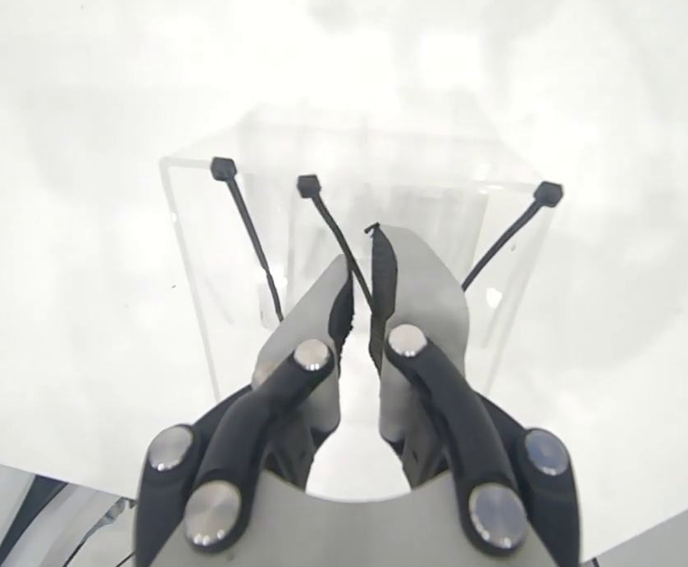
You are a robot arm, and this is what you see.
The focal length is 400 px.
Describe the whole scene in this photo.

A two-fingered gripper with grey and black parts reaches over a bright white surface. In front of it is a clear, see-through box, along with three thin black strips with blocky heads that look like cable ties.

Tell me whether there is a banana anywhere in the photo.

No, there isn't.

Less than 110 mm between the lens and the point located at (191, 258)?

no

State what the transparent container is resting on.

A white surface.

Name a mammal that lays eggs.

The echidna is a mammal that lays eggs.

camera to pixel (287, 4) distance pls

96 mm

